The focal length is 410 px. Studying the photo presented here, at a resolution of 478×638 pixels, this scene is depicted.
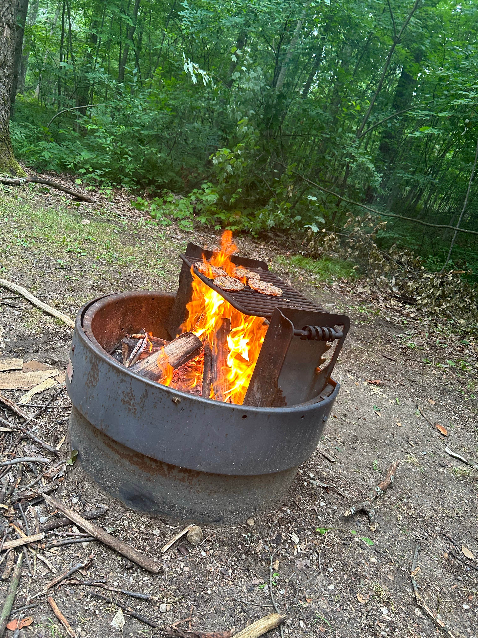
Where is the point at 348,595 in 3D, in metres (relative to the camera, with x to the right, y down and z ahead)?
(0.57, 1.44, 2.12)

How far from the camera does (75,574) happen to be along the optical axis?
5.96 ft

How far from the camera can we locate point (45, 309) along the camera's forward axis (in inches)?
155

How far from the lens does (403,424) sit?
416 centimetres

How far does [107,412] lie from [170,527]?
28.1 inches

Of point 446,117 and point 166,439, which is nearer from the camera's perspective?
point 166,439

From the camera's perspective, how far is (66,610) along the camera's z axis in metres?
1.68

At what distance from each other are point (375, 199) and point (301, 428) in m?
10.7

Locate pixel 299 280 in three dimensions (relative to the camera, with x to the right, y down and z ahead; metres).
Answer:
(1.11, -0.71, 7.49)

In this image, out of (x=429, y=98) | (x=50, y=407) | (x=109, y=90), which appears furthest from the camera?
(x=109, y=90)

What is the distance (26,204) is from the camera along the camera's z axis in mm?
6445

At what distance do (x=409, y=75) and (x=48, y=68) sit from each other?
948 centimetres

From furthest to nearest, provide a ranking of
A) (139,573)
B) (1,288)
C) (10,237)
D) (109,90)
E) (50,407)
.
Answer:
(109,90) → (10,237) → (1,288) → (50,407) → (139,573)

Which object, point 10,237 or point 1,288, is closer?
point 1,288

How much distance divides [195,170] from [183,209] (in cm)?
152

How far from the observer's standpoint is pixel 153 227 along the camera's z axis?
780 centimetres

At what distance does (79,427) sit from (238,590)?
1.20m

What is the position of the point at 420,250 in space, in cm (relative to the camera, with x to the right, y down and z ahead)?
(445, -167, 997)

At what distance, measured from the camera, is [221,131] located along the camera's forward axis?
948 centimetres

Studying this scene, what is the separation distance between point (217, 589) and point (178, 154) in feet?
29.9

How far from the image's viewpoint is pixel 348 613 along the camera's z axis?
203 centimetres

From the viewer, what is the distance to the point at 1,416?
2.59 metres

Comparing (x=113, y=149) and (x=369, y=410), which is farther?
(x=113, y=149)
